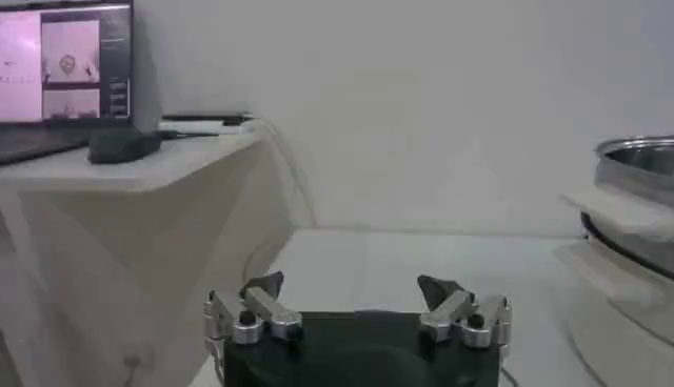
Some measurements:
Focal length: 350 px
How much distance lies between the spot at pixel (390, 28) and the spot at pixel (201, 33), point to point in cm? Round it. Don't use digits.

thirty-six centimetres

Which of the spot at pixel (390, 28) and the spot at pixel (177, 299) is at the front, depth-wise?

the spot at pixel (390, 28)

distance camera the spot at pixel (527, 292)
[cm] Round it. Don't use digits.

forty-seven centimetres

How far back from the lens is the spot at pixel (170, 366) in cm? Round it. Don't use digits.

ninety centimetres

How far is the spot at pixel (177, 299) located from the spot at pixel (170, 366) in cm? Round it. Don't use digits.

twenty-one centimetres

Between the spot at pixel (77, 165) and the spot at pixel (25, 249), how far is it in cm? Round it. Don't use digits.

sixty-eight centimetres

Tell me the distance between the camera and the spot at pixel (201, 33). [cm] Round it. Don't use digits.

sixty-six centimetres

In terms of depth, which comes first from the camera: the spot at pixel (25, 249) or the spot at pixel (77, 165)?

the spot at pixel (77, 165)

